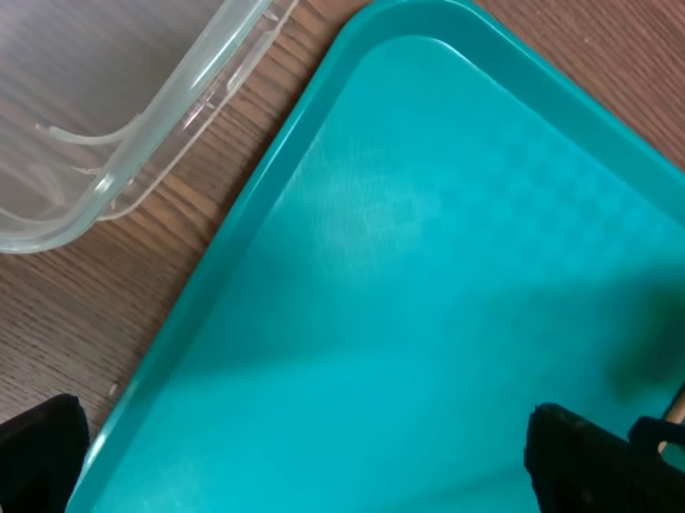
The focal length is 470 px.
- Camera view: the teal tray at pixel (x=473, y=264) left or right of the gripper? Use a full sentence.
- For alignment with the teal tray at pixel (x=473, y=264), the direction of travel is right.
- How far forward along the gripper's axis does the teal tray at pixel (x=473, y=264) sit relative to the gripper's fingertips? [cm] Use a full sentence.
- Depth-wise, along the approach, the teal tray at pixel (x=473, y=264) lies in front of the fingers by 14.1 centimetres.
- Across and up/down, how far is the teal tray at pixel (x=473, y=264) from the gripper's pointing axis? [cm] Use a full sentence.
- The in-plane displacement from the gripper axis to the teal tray at pixel (x=473, y=264) amounts to 8.5 centimetres to the right and 3.5 centimetres down.
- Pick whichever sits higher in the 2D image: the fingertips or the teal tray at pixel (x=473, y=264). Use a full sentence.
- In the 2D image, the teal tray at pixel (x=473, y=264) appears higher than the fingertips.
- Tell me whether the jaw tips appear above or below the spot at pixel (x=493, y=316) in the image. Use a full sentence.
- The jaw tips appear below the spot at pixel (x=493, y=316) in the image.
